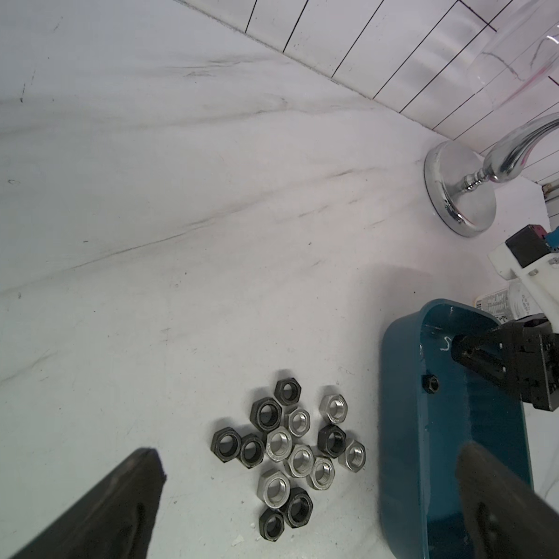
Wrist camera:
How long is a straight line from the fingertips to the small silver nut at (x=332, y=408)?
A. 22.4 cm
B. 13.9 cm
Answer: A
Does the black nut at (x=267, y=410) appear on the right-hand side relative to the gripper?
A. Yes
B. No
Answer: B
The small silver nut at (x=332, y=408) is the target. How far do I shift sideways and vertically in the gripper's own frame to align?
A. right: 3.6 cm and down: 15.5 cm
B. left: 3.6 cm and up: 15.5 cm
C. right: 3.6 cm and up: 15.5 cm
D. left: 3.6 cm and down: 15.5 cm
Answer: A
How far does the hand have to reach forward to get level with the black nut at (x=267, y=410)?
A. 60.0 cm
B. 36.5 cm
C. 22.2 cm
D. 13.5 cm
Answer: D
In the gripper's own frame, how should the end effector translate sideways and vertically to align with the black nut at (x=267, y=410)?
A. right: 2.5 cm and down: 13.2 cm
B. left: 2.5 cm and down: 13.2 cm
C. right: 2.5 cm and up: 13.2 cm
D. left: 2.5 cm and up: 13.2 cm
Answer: B
